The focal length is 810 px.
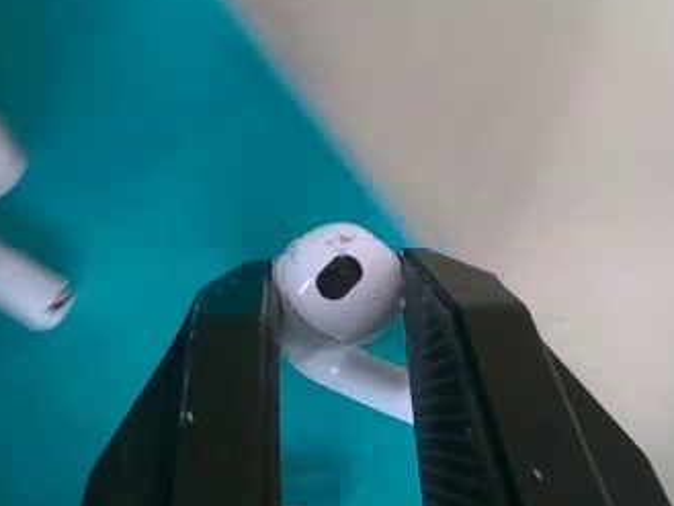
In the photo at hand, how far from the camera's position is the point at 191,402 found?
0.069m

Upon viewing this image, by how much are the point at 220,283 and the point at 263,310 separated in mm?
11

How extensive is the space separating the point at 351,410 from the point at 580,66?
0.064m

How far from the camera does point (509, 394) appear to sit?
7.0 centimetres

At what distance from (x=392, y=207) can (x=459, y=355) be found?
0.159 feet

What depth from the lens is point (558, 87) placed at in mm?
127

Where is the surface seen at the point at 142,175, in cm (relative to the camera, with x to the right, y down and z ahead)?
(-2.8, -1.1, 11.4)

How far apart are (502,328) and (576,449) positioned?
1.4 cm

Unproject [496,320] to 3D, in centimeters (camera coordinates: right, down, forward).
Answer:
(1.5, 0.6, 7.7)

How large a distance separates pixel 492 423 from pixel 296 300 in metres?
0.035

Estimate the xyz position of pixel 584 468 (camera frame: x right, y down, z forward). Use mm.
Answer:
(19, 17, 66)

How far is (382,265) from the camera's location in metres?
0.098

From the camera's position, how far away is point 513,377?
7.1 centimetres

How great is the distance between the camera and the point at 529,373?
0.235ft

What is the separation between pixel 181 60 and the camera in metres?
0.114

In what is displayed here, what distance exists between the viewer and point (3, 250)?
10.7 cm

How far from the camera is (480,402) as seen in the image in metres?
0.070
